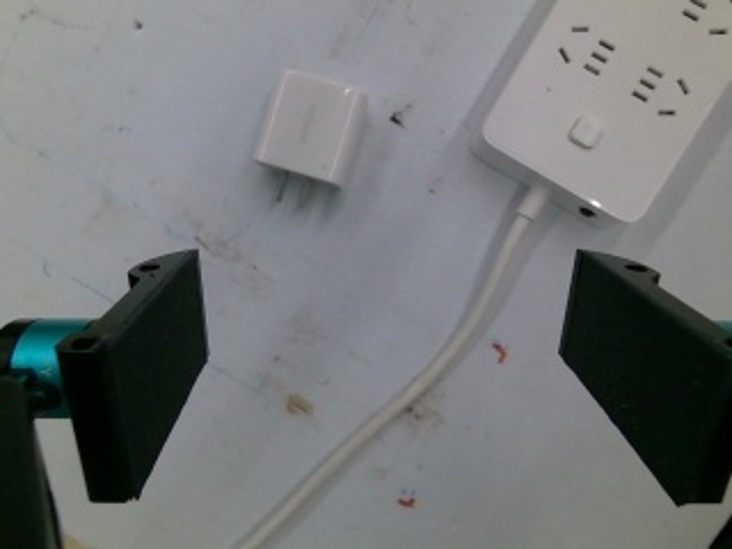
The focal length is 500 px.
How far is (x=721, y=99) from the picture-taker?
0.860 feet

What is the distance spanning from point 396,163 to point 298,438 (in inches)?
6.27

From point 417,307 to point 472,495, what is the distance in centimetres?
10.6

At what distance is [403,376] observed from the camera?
10.63 inches

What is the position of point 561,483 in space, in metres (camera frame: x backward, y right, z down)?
(-0.269, 0.104, 0.112)

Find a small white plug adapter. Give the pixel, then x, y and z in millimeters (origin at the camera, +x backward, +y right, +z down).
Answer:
[309,129], at (-249, -29, -73)

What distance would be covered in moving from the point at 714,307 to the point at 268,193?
0.793 feet

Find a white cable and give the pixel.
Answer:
(451, 353)

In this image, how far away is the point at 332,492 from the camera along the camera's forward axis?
27.3 cm

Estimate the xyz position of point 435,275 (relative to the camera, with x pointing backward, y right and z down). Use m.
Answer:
(-0.268, 0.037, 0.001)

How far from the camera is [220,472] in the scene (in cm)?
27.5

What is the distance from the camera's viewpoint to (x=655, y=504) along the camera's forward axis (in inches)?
10.56

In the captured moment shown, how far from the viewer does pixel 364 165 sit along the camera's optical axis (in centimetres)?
26.8

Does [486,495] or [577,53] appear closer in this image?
[577,53]

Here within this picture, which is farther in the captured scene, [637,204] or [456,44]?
[456,44]

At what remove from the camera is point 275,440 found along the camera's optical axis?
0.897 ft

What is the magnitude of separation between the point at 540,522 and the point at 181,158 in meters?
0.279

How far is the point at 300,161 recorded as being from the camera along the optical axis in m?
0.249
